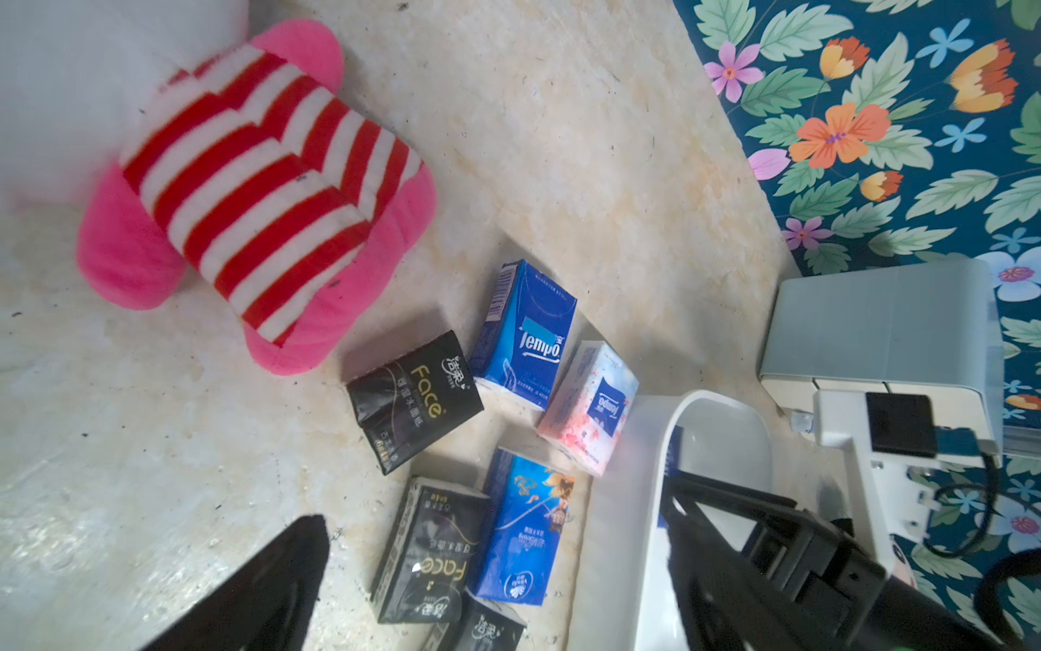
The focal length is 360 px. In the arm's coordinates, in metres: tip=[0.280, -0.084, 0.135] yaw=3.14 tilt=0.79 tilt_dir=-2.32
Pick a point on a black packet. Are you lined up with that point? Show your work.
Black packet: at (413, 399)
Spot straight below the gripper: (390, 452)
Offset right in the image ≈ 0.011 m
Offset up in the image ≈ 0.023 m
Image right, in the arm's axes = (cos(yaw), sin(yaw)) = (cos(3.14), sin(3.14)) = (-1.000, 0.002)
Image up, in the arm's axes = (-sin(yaw), cos(yaw)) = (-0.002, -1.000)
Move = offset right × image right + offset up × image up = 0.011 × (-1.000, 0.002) + 0.023 × (-0.002, -1.000) = (-0.011, -0.023) m
New position = tip + move = (0.280, -0.084) + (-0.011, -0.023) = (0.269, -0.107) m
Distance to move = √((-0.011)² + (-0.023)²) = 0.025 m
Lined up (within 0.02 m)? 0.025 ≥ 0.02, so no
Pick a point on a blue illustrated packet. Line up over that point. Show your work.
Blue illustrated packet: at (529, 491)
Spot straight below the gripper: (390, 452)
Offset right in the image ≈ 0.081 m
Offset up in the image ≈ -0.032 m
Image right, in the arm's axes = (cos(yaw), sin(yaw)) = (cos(3.14), sin(3.14)) = (-1.000, 0.002)
Image up, in the arm's axes = (-sin(yaw), cos(yaw)) = (-0.002, -1.000)
Move = offset right × image right + offset up × image up = 0.081 × (-1.000, 0.002) + (-0.032) × (-0.002, -1.000) = (-0.081, 0.032) m
New position = tip + move = (0.280, -0.084) + (-0.081, 0.032) = (0.199, -0.052) m
Distance to move = √((-0.081)² + 0.032²) = 0.087 m
Already lined up (within 0.02 m)? 0.087 ≥ 0.02, so no
